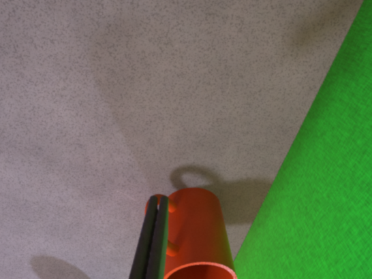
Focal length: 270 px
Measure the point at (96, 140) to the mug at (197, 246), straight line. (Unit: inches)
5.0
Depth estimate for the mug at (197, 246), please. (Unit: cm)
22.9
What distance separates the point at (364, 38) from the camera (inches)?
24.7
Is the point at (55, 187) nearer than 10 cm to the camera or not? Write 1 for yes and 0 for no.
0
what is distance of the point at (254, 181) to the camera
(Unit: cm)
28.8
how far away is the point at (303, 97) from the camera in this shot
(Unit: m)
0.237
